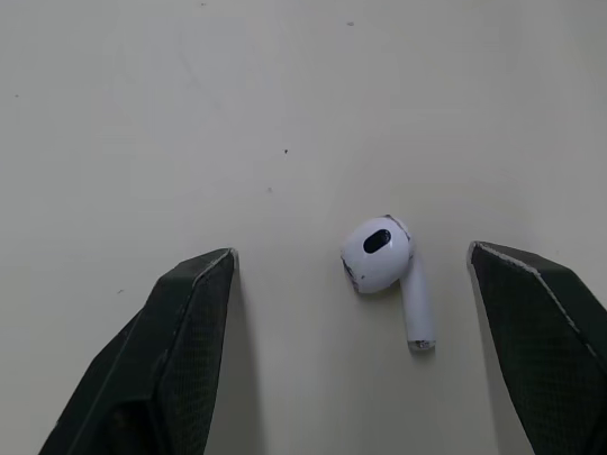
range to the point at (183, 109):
112 mm
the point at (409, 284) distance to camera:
98 mm
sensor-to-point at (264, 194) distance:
107 mm
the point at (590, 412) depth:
61 mm
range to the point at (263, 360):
100 mm
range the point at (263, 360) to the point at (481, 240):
59 mm
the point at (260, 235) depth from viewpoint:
105 mm
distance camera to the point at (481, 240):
104 mm
